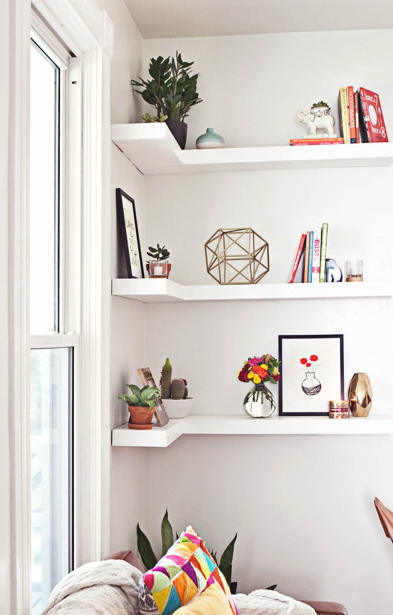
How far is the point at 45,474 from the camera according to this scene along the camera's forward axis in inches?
75.9

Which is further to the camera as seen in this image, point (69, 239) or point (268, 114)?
point (268, 114)

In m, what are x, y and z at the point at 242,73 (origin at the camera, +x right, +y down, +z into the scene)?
(0.22, -1.11, 3.09)

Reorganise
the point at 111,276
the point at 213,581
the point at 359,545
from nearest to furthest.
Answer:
the point at 213,581, the point at 111,276, the point at 359,545

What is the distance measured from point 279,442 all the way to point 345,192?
1.22 meters

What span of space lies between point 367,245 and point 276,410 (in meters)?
0.88

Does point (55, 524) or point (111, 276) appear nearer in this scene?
point (55, 524)

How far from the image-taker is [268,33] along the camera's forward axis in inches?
121

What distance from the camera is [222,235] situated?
9.99 feet

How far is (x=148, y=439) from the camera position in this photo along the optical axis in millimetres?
2367

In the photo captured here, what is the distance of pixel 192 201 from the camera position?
310cm

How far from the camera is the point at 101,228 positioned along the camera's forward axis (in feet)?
7.48

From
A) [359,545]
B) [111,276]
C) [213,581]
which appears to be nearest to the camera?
[213,581]

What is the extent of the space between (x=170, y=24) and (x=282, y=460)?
208cm

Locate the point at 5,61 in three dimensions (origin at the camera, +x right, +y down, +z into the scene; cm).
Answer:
(-45, -57, 152)

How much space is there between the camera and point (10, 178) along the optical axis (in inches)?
60.1

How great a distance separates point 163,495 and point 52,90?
1.87 metres

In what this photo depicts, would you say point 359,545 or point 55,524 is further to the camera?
point 359,545

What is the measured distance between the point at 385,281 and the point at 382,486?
0.95 meters

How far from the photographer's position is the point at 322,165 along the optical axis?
2969 millimetres

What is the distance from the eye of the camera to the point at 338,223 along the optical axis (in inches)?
119

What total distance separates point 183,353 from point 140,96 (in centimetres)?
120

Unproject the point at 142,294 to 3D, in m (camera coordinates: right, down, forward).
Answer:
(-0.21, -0.05, 2.45)
